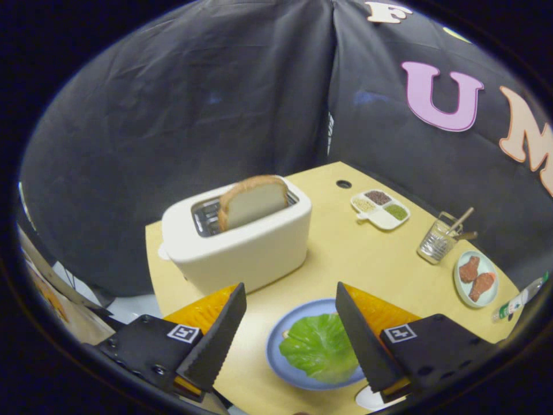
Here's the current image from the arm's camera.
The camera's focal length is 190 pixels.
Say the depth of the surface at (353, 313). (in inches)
3.5 inches

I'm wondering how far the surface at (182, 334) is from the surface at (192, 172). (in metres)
0.689 metres

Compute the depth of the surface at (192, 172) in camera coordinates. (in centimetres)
65.3 centimetres

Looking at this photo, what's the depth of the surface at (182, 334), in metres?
0.058 metres

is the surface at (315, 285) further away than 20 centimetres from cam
yes

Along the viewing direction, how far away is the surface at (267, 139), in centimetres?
72.2 centimetres

